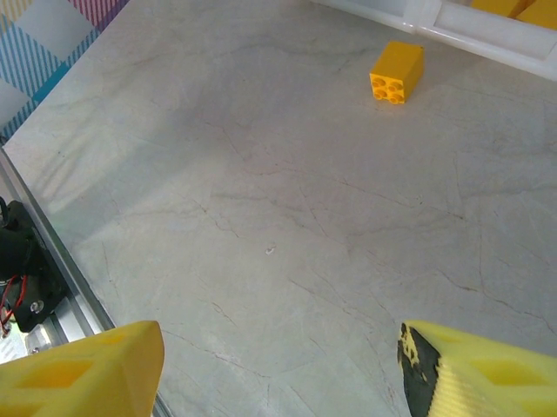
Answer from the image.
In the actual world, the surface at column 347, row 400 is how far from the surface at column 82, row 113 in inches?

20.5 inches

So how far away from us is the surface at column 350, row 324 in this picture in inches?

10.5 inches

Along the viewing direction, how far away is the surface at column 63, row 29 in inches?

23.4 inches

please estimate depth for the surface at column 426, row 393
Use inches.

3.0 inches

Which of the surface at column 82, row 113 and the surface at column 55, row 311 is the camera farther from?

The surface at column 82, row 113

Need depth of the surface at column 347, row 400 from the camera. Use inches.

9.8 inches

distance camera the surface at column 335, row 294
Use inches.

10.9 inches

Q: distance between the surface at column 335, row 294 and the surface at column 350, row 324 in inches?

1.0 inches

